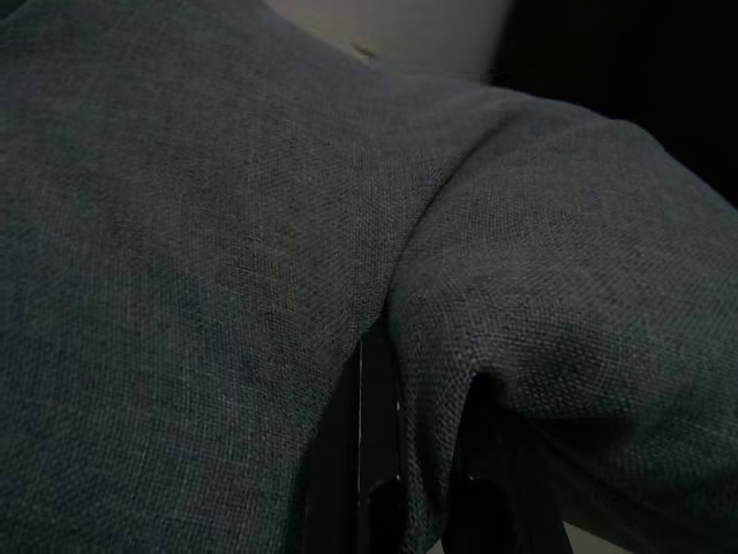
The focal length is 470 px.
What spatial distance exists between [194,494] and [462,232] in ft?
0.23

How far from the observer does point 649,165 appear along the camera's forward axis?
0.11 meters

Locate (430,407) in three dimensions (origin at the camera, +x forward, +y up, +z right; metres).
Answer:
(0.073, -0.022, 0.009)

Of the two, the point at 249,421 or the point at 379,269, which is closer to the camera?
the point at 249,421

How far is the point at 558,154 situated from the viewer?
11.6 cm

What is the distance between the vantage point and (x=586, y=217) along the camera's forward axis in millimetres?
94

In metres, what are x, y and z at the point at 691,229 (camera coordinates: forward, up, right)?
(0.095, 0.008, 0.065)

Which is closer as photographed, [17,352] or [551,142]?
[17,352]

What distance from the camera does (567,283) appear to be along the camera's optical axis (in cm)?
7.8

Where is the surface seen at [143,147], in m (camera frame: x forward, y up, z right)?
(0.098, 0.026, -0.048)

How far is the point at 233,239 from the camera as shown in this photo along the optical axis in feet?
0.31

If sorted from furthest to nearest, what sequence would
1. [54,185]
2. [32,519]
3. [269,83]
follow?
[269,83], [54,185], [32,519]

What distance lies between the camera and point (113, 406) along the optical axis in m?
0.07

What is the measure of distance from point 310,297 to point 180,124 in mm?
49

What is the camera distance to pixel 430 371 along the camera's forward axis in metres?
0.07

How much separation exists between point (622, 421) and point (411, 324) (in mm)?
38

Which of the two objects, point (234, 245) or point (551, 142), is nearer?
point (234, 245)

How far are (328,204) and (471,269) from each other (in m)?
0.04

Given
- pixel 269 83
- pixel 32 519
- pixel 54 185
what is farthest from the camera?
pixel 269 83

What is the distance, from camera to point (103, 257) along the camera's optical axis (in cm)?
8.3

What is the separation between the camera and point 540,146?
0.396 ft

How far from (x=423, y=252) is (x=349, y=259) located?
0.02m

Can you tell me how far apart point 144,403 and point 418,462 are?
0.147 feet
